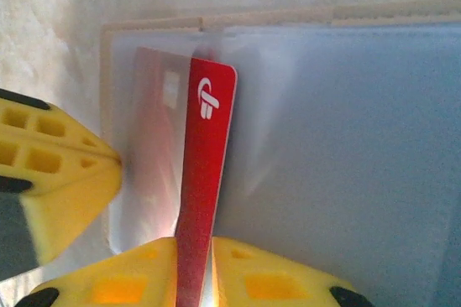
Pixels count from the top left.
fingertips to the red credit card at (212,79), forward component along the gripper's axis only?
2.6 centimeters
